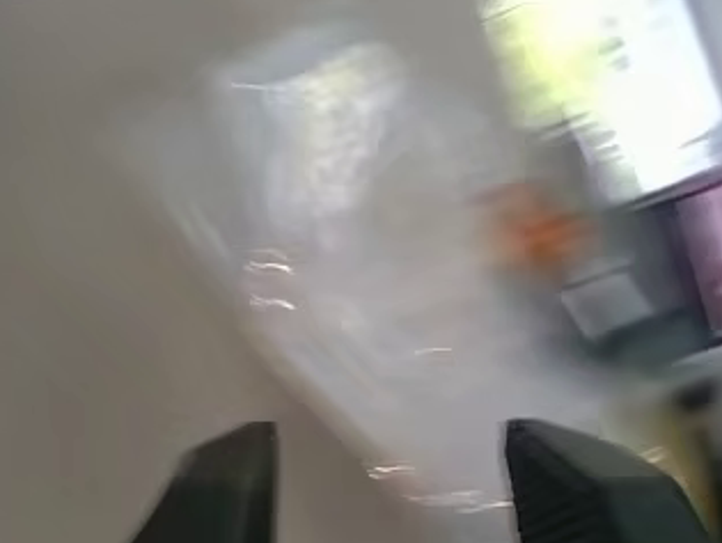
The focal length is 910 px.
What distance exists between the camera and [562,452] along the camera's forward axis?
0.085 m

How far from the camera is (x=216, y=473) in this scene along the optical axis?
8.0 centimetres

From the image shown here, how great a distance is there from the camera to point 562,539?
79 millimetres

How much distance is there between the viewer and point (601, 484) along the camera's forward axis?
0.074 metres

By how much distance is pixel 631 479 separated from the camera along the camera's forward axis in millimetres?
76
